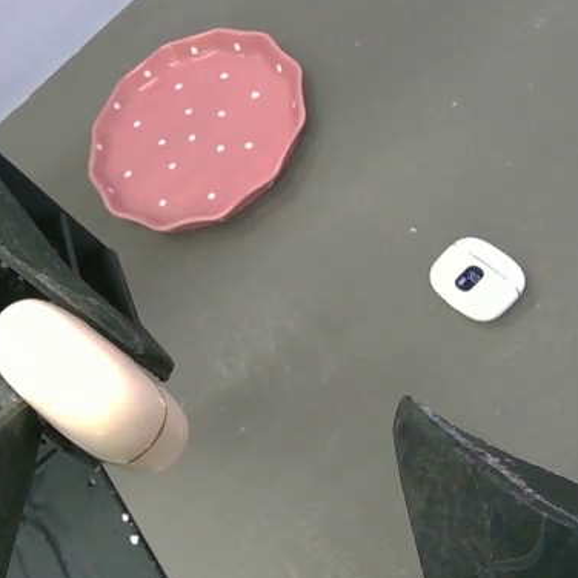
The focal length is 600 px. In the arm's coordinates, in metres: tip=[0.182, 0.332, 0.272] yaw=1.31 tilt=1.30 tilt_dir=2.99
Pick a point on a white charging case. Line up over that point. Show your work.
White charging case: pixel (477, 279)
Where the gripper would land: (363, 521)
Offset right in the picture ≈ 0.086 m
Offset up in the picture ≈ 0.140 m
Picture right, in the arm's axes = (cos(yaw), sin(yaw)) = (cos(1.31), sin(1.31)) = (0.258, 0.966)
Picture up, in the arm's axes = (-sin(yaw), cos(yaw)) = (-0.966, 0.258)
Move = offset right × picture right + offset up × picture up = 0.086 × (0.258, 0.966) + 0.140 × (-0.966, 0.258) = (-0.113, 0.119) m
Goal = tip + move = (0.182, 0.332) + (-0.113, 0.119) = (0.069, 0.451) m
Distance to move = √((-0.113)² + 0.119²) = 0.164 m
Lined up before the move (within 0.02 m)? 0.164 ≥ 0.02, so no
